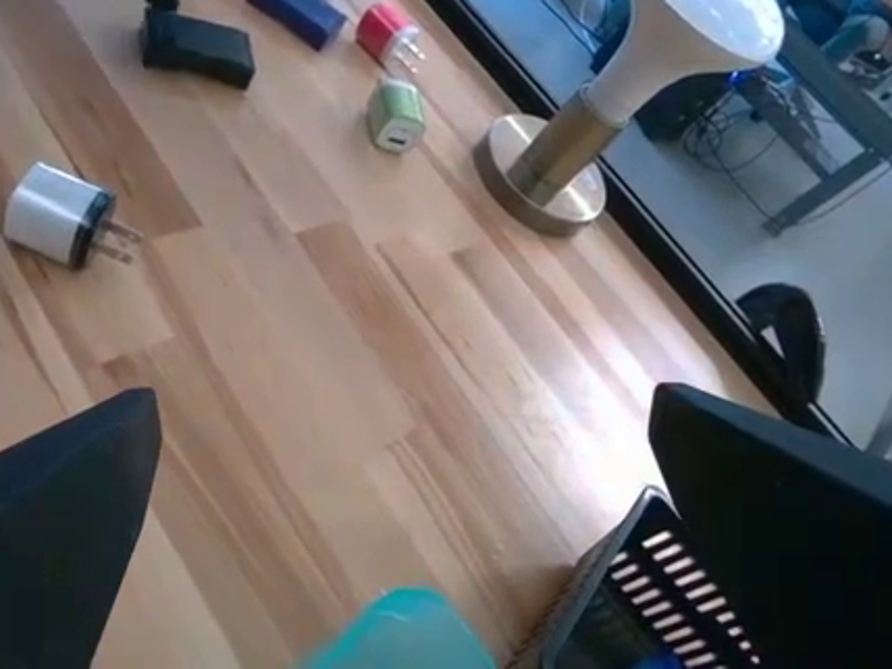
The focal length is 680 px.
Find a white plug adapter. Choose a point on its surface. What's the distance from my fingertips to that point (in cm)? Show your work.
Where the fingertips would meet: pixel (422, 408), depth ≈ 10.9 cm
White plug adapter: pixel (61, 212), depth ≈ 26.2 cm
Ahead = object depth − fingertip depth = 26.2 − 10.9 = 15.3 cm
Right of the fingertips ≈ -12.6 cm
Down from the fingertips ≈ -5.0 cm
Distance = √(ahead² + right² + down²) = √(15.3² + (-12.6)² + (-5.0)²) = 20.4 cm
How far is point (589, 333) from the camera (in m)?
0.424
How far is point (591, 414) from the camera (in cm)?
38.2
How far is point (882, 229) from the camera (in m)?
3.453
